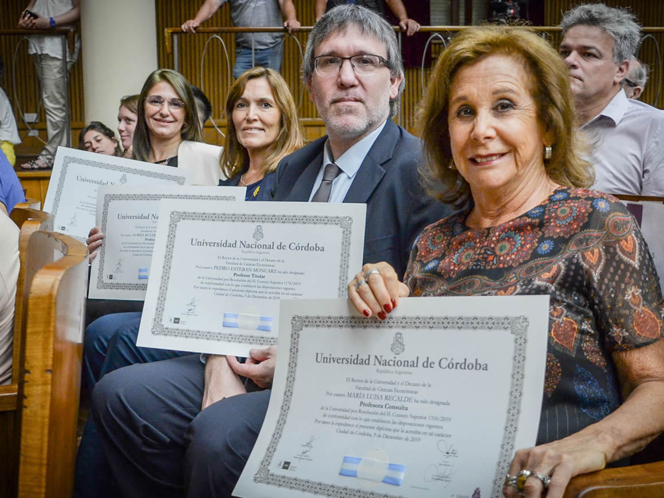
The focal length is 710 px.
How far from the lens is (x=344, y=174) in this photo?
1873 mm

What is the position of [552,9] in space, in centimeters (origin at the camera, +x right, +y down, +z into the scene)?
(291, -316, 933)

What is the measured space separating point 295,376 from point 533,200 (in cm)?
56

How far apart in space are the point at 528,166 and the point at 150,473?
1.11m

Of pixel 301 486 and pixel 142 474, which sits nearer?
pixel 301 486

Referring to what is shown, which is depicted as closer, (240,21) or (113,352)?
(113,352)

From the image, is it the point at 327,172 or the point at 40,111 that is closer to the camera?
the point at 327,172

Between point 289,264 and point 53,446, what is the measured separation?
1.97ft

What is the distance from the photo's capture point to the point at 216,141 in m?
7.10

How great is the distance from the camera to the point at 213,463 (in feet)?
4.57

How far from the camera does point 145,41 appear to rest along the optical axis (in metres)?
5.97

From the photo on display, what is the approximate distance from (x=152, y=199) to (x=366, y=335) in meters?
1.18

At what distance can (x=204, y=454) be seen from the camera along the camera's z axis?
1414mm

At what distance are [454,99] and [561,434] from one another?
0.65m

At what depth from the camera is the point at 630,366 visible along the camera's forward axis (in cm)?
115

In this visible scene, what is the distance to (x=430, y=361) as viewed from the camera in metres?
1.03

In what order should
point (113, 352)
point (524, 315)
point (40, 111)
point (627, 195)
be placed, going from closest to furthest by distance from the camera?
point (524, 315) < point (627, 195) < point (113, 352) < point (40, 111)

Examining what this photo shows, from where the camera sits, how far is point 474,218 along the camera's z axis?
4.68 feet

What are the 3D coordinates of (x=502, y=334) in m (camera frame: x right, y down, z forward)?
(0.24, 0.12, 1.00)

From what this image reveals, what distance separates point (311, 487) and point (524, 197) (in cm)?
66

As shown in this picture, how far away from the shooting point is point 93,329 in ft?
7.76

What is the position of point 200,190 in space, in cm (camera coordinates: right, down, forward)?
(-32, -14, 173)

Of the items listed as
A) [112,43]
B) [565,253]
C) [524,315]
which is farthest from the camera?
[112,43]
